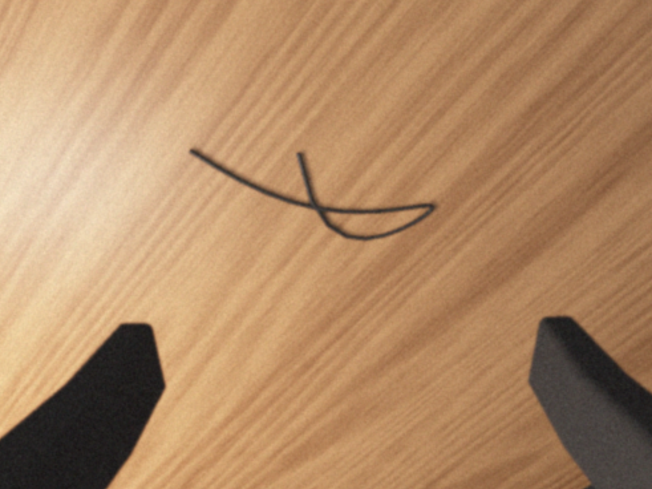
what is the distance from camera to the point at x=482, y=348 minus the distance to the point at x=631, y=4
Answer: Approximately 4.4 inches.
How far is the point at x=448, y=404 from me, looking through this camera?
Answer: It's about 14.9 inches away.
Taking 6 inches as the threshold, is the point at x=449, y=168 beyond it from the camera? Yes or no?
Answer: yes
How far do you reckon the point at x=0, y=279 is from the point at x=448, y=404?
Answer: Straight line: 14.4 inches.
Depth estimate for the point at x=388, y=271, please.
Answer: It's 12.7 inches away.
Please report the distance between the lens and the point at x=0, y=279.
Answer: 13.4 inches or so.
What is the direct line distance between the point at x=449, y=168 and the point at x=381, y=348?
Answer: Roughly 6.1 inches.
Guess how far the point at x=381, y=348 is from the lens.
Answer: The camera is 14.0 inches from the point at x=381, y=348.
